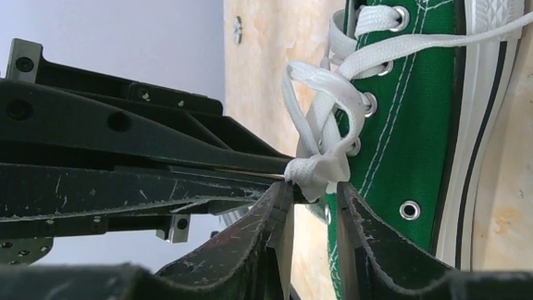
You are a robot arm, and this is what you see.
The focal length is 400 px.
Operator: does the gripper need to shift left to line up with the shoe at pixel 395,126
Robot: No
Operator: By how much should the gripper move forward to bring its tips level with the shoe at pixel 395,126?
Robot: Something like 0.9 in.
